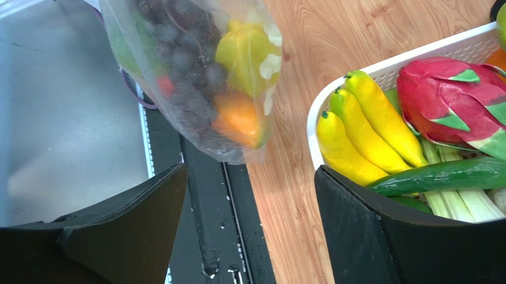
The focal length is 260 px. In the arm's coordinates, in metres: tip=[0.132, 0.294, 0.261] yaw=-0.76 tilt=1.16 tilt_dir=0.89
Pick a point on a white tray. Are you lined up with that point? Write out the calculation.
White tray: at (469, 46)
Spot straight below the gripper: (279, 195)
Gap right in the image ≈ 0.245 m
Gap up in the image ≈ 0.172 m
Image right, in the arm's axes = (cos(yaw), sin(yaw)) = (cos(-0.76), sin(-0.76)) = (0.725, -0.689)
Image up, in the arm's axes = (-sin(yaw), cos(yaw)) = (0.689, 0.725)
Move = gap right * image right + gap up * image up = 0.245 * (0.725, -0.689) + 0.172 * (0.689, 0.725) = (0.296, -0.044) m
Target = tip + move = (0.132, 0.294) + (0.296, -0.044) = (0.428, 0.250) m
Distance to move = sqrt(0.296^2 + (-0.044)^2) = 0.299 m
Lined up (within 0.02 m)? 0.299 >= 0.02, so no
